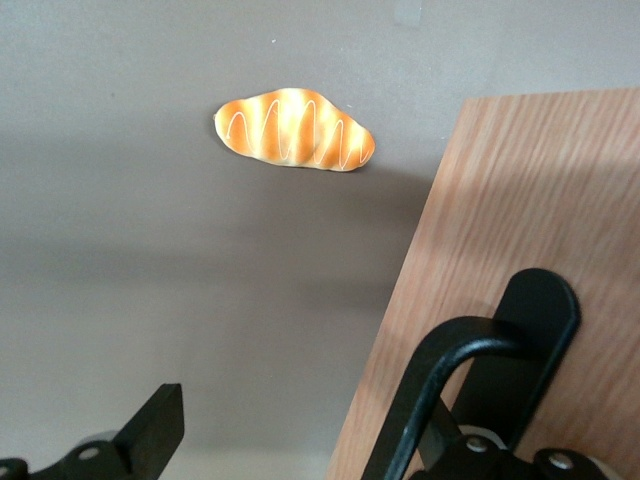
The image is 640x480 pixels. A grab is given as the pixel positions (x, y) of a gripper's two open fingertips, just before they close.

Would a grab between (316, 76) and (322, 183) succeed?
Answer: Yes

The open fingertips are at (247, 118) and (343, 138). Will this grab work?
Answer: No

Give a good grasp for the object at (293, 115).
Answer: [[292, 177], [302, 76]]

